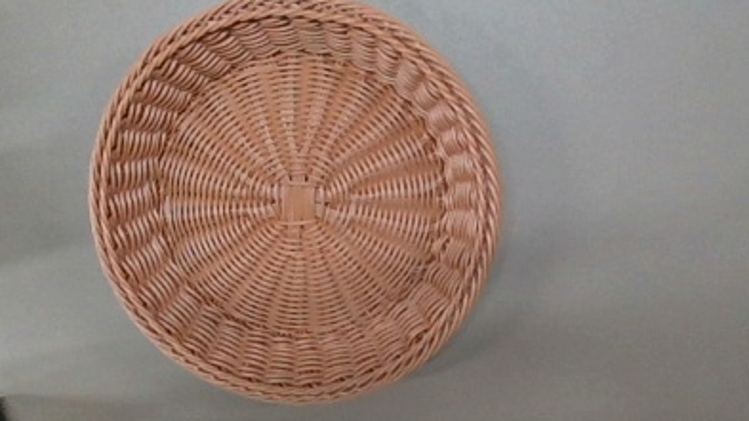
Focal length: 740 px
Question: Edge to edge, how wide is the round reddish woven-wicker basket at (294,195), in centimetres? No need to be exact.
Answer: The round reddish woven-wicker basket at (294,195): about 29 centimetres.

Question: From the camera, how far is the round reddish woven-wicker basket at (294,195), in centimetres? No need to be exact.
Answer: Close to 56 centimetres.

